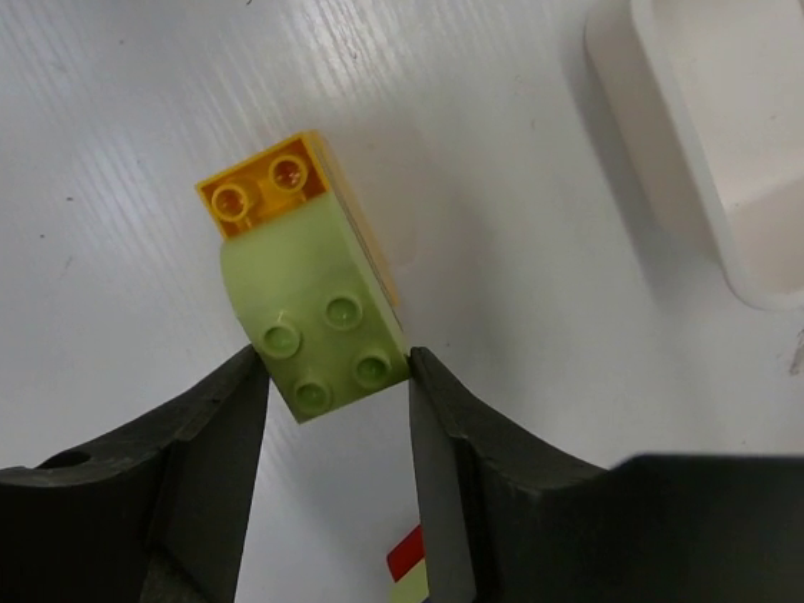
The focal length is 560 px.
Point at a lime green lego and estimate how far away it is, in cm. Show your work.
Location: (309, 302)
Edge pixels: (271, 221), (356, 399)
Apparent size = √((356 - 271)² + (399 - 221)²) = 197 px
True size ≈ 4.7 cm
Distance from the camera = focal length · true size / apparent size = 560 · 4.7 / 197 = 13.4 cm
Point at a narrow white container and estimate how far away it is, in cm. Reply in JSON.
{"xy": [697, 39], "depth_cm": 17.8}
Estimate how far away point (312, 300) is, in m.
0.130
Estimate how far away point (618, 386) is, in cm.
21.7
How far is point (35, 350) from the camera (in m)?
0.218
